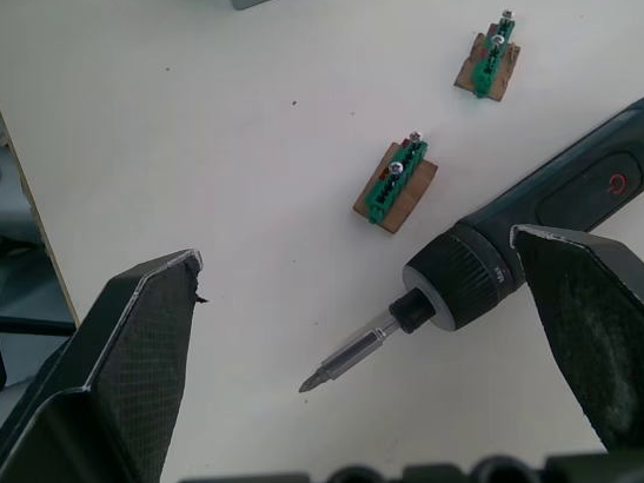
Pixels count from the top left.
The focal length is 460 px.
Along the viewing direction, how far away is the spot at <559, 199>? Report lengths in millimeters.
190 millimeters
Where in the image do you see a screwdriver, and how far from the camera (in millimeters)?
<563, 203>, 189 millimeters
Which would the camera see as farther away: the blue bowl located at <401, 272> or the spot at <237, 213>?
I'd need a view that shows the blue bowl, and this one doesn't.
